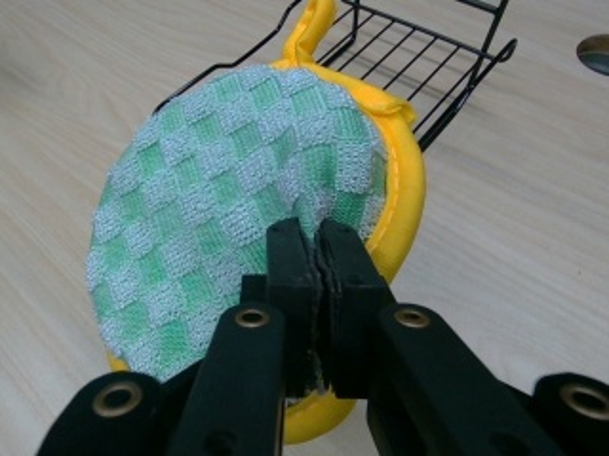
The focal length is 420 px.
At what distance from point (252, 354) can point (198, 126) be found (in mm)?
90

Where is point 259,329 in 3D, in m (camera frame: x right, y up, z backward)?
(-0.007, -0.017, -0.067)

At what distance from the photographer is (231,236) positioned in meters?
0.110

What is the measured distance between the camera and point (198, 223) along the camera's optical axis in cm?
11.6

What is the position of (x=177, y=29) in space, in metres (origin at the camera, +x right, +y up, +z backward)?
(-0.121, 0.190, -0.384)

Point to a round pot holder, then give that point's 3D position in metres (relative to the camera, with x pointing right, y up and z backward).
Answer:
(240, 200), at (-0.018, 0.008, -0.113)

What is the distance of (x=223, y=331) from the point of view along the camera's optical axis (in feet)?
0.217

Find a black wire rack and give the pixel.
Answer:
[431,48]

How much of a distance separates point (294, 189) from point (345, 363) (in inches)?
1.84

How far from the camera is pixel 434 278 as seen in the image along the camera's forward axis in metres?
0.248

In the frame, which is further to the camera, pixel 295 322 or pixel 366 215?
pixel 366 215

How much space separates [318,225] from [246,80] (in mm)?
57

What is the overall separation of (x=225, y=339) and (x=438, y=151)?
263 mm

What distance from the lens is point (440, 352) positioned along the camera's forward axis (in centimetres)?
6.4

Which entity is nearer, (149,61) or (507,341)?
(507,341)

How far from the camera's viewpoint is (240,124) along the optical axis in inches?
4.85

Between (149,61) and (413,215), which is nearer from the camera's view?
(413,215)

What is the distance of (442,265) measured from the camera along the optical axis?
0.825 feet

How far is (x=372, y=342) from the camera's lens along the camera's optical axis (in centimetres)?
7.6
